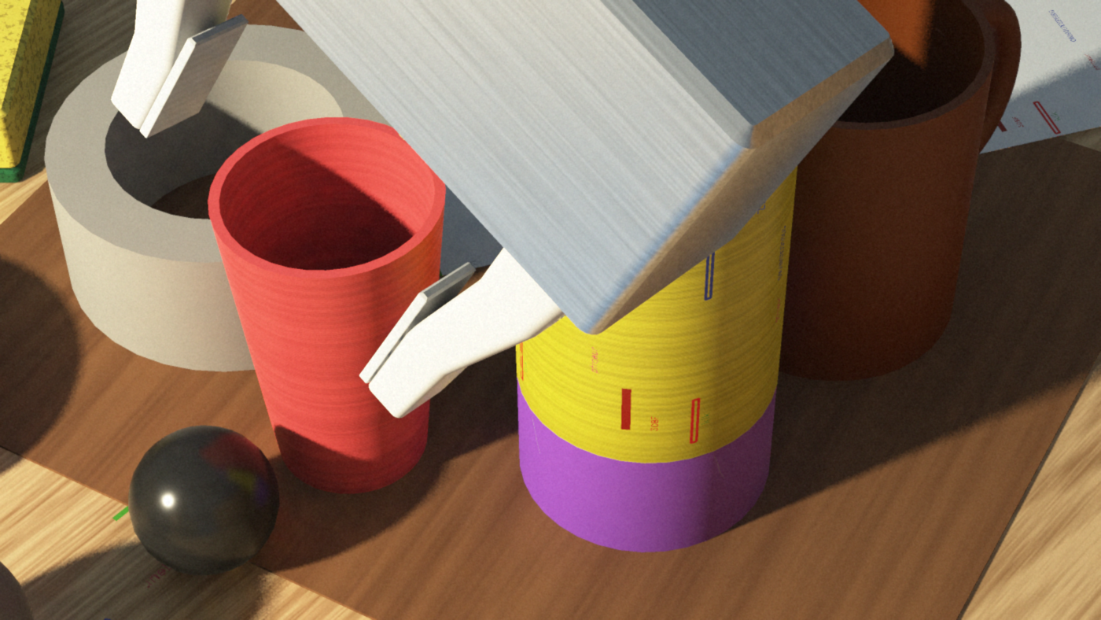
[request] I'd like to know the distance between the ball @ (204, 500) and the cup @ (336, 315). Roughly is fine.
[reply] approx. 7cm
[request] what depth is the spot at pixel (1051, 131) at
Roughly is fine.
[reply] approx. 79cm
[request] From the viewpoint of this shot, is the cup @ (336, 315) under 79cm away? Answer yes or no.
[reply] yes
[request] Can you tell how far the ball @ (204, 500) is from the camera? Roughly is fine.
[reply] approx. 63cm
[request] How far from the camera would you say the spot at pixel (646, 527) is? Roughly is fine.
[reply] approx. 65cm
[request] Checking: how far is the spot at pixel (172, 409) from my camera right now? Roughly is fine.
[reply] approx. 70cm
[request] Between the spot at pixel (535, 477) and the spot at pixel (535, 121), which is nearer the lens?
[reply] the spot at pixel (535, 121)
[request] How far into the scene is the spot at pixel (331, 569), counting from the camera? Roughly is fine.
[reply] approx. 66cm
